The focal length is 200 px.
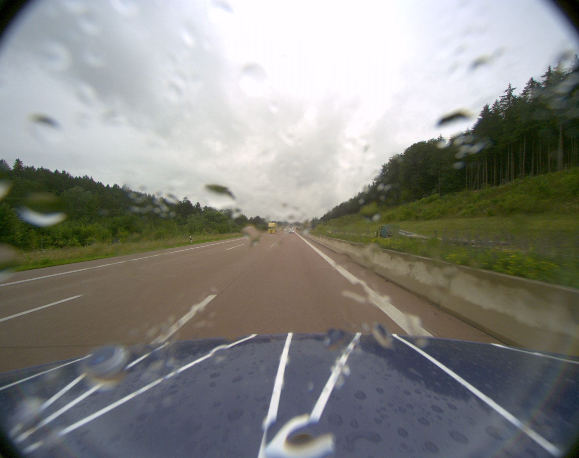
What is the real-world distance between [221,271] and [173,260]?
17.4ft

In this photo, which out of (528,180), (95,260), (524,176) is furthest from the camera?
(524,176)

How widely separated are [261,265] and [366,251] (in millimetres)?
4715

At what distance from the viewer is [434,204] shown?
57.9m

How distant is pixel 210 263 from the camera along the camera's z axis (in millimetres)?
10429

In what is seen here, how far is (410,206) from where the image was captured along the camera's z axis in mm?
71400

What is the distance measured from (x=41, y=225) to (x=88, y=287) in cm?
3087

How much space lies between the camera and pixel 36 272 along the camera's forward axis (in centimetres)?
928

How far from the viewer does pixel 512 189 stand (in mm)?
37810

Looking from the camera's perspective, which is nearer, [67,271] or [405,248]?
[405,248]

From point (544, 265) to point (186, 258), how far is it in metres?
14.4

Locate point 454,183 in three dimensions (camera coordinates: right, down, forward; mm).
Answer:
(49997, -14540, 62170)

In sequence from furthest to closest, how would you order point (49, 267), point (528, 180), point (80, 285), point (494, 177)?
point (494, 177) > point (528, 180) > point (49, 267) > point (80, 285)

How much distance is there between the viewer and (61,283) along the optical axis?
7103 mm

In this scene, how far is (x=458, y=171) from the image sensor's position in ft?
209

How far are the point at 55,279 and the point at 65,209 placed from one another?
10284cm

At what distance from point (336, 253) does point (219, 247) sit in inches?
523

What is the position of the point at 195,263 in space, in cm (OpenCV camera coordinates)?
(-507, 170, 1080)

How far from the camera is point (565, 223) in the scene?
71.9 ft

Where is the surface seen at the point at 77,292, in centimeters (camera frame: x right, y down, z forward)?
(-634, 181, 604)

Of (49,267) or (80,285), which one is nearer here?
(80,285)

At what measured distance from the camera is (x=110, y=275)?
832 cm
